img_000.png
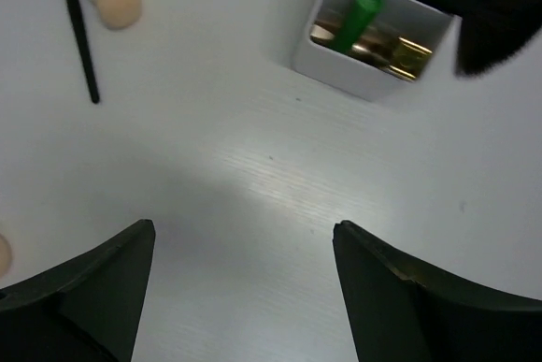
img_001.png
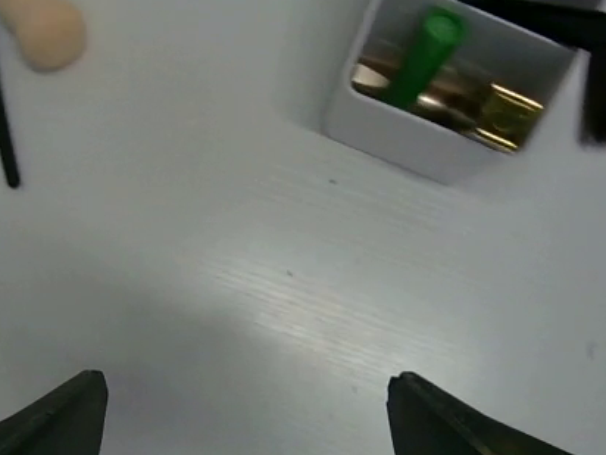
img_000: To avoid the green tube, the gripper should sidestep left.
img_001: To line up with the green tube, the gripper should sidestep right.
